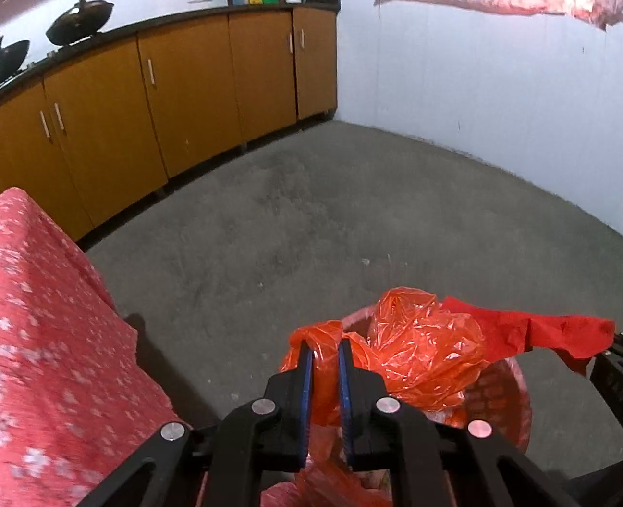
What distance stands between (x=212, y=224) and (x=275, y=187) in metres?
0.296

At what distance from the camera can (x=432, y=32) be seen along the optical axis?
106.7cm

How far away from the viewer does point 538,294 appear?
0.669 m

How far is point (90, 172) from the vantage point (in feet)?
2.723

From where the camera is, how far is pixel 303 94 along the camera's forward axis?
1473 millimetres

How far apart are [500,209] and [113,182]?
1.499 m

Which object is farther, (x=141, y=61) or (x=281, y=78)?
(x=281, y=78)

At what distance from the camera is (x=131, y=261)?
0.867 metres

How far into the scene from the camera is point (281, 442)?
63 millimetres

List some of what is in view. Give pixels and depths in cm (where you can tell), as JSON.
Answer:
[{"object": "sheet", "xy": [549, 332]}, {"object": "red bin", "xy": [506, 404]}, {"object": "crumpled orange-red plastic bag", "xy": [419, 347], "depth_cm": 12.5}, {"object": "red flowered cloth", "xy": [16, 347]}]

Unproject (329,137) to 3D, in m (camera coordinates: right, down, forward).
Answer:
(0.093, -0.633, 1.524)

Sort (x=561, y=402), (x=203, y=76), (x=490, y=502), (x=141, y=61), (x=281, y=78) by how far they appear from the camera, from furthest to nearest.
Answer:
1. (x=281, y=78)
2. (x=203, y=76)
3. (x=141, y=61)
4. (x=561, y=402)
5. (x=490, y=502)

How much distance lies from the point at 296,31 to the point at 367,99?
58.2cm

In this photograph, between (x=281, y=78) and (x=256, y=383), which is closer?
(x=256, y=383)

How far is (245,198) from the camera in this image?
1.087 meters

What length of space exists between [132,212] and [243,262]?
667 mm

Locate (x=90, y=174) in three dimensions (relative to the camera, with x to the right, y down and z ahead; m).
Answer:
(-0.810, -0.304, 0.834)

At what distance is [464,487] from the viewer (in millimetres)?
48
